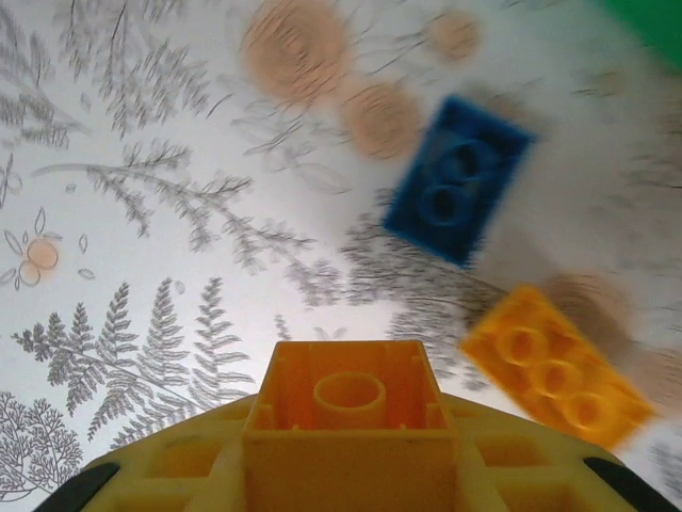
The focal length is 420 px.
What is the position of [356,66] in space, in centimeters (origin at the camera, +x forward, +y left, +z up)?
(15.3, -0.5, 7.0)

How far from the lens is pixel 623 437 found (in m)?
0.140

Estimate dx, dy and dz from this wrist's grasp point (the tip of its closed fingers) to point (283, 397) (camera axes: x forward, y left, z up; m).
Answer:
(0.003, 0.015, 0.003)

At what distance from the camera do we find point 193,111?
0.518ft

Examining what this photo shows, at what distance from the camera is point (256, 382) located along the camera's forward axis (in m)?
0.166

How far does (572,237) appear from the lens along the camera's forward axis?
6.10 inches

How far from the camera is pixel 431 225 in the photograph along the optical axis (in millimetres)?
138

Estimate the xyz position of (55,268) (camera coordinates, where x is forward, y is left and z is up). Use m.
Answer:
(0.166, 0.116, -0.005)

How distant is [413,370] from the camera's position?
0.098 m

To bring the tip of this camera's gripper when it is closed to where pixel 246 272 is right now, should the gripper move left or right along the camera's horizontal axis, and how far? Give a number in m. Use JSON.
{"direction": "left", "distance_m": 0.039}

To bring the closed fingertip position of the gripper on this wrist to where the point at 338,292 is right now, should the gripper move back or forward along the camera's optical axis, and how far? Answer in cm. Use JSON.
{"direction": "forward", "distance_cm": 6.8}

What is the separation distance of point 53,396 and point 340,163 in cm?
15.2

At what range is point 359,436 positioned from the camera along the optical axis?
0.065 m

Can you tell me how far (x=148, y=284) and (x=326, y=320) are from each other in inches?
2.85

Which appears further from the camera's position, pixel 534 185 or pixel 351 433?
pixel 534 185

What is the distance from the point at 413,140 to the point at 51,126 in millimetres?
141

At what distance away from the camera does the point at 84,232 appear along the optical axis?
16.5cm

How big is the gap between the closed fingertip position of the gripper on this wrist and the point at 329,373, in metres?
0.011

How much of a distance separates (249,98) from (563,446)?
0.146 metres

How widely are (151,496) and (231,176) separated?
121mm

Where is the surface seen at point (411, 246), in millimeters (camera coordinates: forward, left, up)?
(158, -26, 3)

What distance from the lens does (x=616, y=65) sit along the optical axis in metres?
0.148

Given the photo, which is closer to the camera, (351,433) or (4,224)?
(351,433)

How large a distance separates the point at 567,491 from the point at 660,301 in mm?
132
